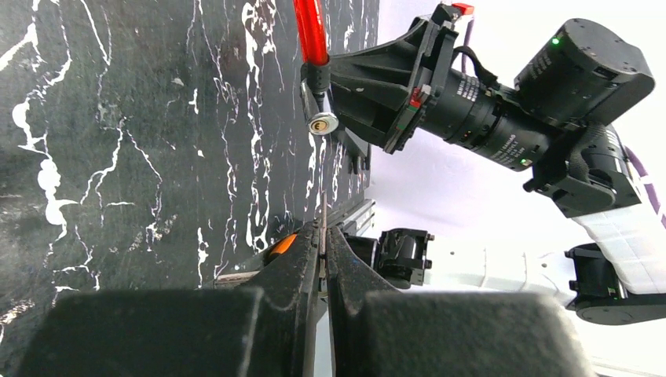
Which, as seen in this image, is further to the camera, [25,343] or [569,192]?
[569,192]

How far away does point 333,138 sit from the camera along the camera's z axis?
0.513 m

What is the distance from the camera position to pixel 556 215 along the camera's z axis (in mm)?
720

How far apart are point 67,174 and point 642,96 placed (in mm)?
345

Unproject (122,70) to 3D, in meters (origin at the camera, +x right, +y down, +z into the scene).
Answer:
(-0.104, -0.062, 0.171)

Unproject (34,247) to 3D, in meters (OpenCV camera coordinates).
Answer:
(-0.122, 0.023, 0.140)

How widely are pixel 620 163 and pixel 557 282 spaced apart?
208 millimetres

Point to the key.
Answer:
[323, 228]

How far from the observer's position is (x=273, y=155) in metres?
0.335

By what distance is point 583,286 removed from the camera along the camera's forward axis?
1.399ft

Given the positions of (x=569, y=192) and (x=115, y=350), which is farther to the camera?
(x=569, y=192)

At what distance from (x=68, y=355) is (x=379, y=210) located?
32.71 inches

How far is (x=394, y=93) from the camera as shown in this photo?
252 millimetres

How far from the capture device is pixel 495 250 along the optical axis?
495mm

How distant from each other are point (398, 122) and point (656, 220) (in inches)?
10.64

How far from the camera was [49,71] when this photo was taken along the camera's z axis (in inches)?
5.49

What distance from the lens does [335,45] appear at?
487 millimetres

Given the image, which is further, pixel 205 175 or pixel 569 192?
pixel 569 192
